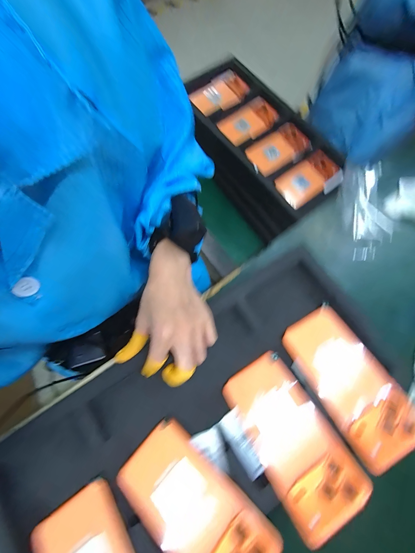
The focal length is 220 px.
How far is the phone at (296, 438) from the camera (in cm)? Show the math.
Edges: (239, 370), (345, 524)
Physical size across the view ~ 21.1 cm
Apparent size = sqrt((345 - 239)**2 + (524 - 370)**2) = 187 px
Depth = focal length * physical size / apparent size = 220 * 21.1 / 187 = 24.8 cm
